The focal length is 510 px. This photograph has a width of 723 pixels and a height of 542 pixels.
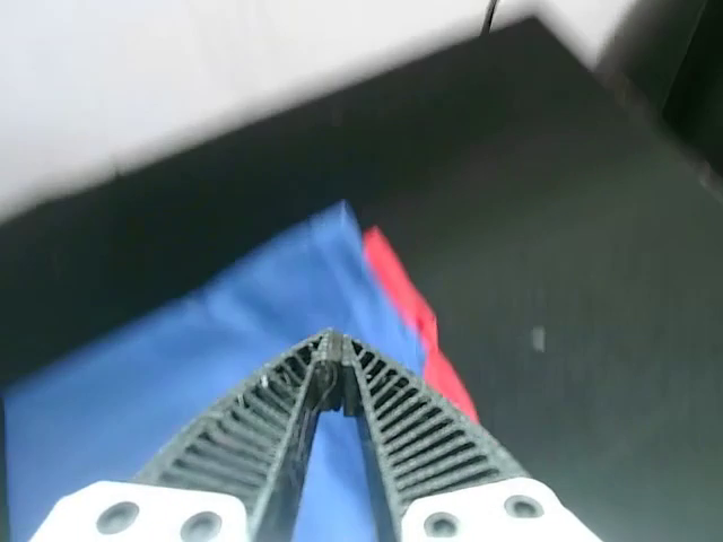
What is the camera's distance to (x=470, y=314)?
0.30 meters

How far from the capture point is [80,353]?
297 millimetres

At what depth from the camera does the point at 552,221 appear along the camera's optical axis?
0.33 m

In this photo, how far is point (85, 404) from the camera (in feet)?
0.93

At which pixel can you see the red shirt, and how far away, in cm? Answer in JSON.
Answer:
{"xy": [435, 351], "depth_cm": 29.4}

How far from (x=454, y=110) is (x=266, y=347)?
0.731 ft

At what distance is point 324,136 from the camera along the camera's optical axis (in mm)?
374

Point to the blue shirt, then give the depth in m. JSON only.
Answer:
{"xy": [171, 385], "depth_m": 0.287}

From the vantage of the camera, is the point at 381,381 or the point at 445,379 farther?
the point at 445,379

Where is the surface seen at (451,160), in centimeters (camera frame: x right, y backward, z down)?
(6.7, -36.0, -7.2)

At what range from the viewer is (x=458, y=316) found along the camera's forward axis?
304 millimetres

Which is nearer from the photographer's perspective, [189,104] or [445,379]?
[445,379]

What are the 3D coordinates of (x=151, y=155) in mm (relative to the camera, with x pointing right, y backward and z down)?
(-146, -367, -77)

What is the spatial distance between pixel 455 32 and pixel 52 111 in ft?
1.00

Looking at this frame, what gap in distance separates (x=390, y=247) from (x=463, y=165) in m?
0.09

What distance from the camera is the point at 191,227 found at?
0.34 m

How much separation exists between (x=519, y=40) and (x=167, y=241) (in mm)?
315

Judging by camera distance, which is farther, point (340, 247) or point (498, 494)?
point (340, 247)

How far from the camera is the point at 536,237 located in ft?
1.08
